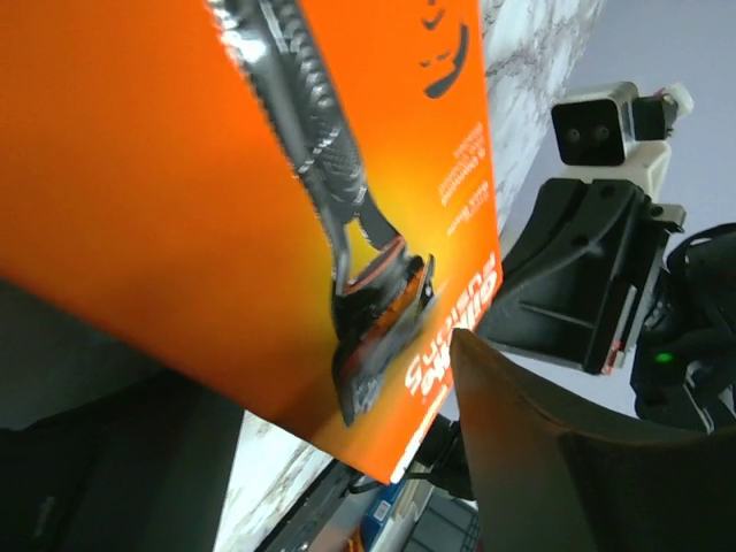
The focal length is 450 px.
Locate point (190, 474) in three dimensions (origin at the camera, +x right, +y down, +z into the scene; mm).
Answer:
(-38, 41, 95)

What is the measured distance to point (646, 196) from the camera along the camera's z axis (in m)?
0.23

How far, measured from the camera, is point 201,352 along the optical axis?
0.259ft

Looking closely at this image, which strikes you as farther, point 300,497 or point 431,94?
point 300,497

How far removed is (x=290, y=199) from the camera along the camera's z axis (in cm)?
8.2

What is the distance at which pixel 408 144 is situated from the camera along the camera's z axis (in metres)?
0.10

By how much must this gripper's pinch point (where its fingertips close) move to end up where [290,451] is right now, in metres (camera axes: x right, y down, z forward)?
(-0.040, 0.080, 0.111)

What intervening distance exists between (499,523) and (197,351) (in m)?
0.07

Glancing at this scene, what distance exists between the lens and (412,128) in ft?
0.34

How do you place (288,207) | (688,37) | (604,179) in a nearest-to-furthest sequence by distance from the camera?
(288,207) < (604,179) < (688,37)

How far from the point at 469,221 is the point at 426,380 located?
0.06m

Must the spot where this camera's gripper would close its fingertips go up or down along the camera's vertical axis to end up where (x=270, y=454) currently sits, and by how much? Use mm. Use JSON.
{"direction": "down", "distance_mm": 71}

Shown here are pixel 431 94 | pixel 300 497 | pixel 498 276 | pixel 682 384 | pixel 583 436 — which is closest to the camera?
pixel 583 436

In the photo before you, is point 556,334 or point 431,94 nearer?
point 431,94

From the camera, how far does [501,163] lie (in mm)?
417

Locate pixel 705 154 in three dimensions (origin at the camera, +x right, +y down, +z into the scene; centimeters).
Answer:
(42.2, -16.0, 56.1)

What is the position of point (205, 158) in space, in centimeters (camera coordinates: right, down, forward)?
(-2.4, -1.8, 6.6)

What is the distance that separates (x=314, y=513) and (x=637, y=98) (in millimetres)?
417

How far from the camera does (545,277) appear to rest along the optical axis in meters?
0.22

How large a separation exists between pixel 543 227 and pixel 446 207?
13.0cm

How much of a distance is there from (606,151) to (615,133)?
0.037 feet

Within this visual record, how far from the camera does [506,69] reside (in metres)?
0.28

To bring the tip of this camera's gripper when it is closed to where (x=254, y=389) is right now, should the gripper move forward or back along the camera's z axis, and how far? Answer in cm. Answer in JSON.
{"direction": "back", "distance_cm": 5.7}

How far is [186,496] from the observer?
94 mm

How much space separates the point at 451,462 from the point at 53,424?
1.546 feet

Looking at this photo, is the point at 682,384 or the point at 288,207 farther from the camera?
the point at 682,384

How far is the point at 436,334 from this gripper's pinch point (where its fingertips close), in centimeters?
3.1
